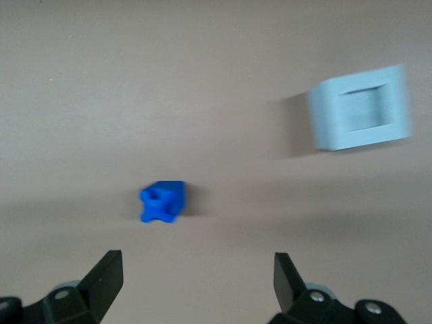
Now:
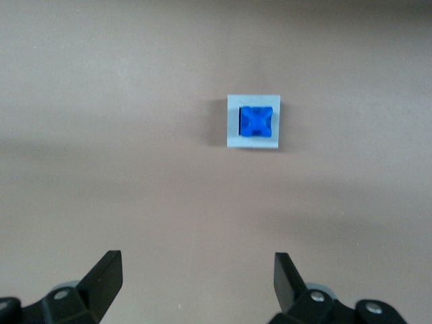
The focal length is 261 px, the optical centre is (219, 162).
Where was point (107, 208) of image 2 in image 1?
[172, 265]
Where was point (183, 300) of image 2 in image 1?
out of view
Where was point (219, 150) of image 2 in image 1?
[307, 159]
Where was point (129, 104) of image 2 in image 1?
[179, 124]
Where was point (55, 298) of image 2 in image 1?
on the gripper
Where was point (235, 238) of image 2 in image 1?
[348, 270]
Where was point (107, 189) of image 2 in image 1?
[168, 239]
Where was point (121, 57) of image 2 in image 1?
[160, 67]
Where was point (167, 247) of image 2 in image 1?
[259, 300]
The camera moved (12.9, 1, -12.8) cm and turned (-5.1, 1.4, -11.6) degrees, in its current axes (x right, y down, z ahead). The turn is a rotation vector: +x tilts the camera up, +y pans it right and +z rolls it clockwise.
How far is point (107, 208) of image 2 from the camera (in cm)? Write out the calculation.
Match in image 1: (172, 265)
Lens distortion: small
Without the rotation = (172, 265) rotated by (5.1, -1.4, 11.6) degrees = (150, 228)
Parallax in x = 150 - 107 = 43 px
Pixels from centre = 150 - 219 = -69 px
Depth = (focal length × move right - pixels from centre × move ahead) / parallax = (261 × 12.9 - (-69) × (-12.8)) / 43 = (3366.9 - 883.2) / 43 = 2483.7 / 43 = 57.8 cm
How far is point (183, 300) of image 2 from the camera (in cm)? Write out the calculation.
Match in image 1: out of view, so can't triangulate
Depth by eye ≈ 59.9 cm
